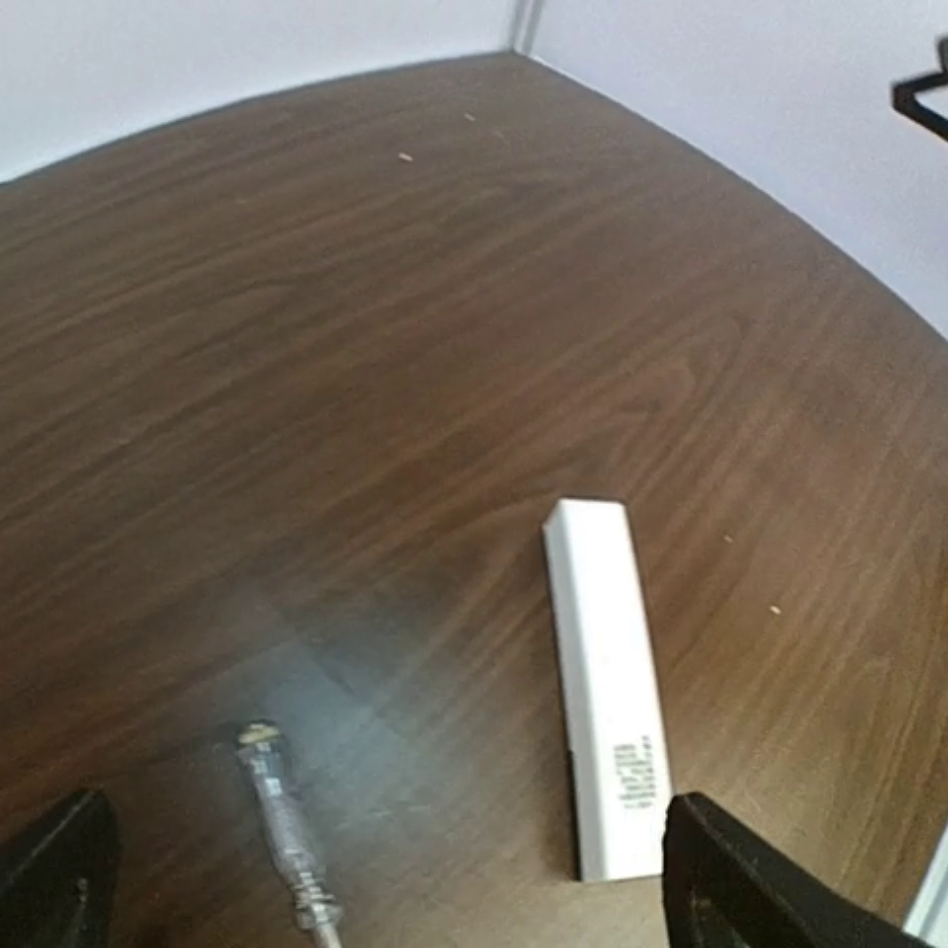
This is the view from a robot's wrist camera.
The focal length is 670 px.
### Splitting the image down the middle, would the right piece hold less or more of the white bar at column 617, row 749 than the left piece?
more

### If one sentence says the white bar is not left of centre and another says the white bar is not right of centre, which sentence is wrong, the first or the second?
the second

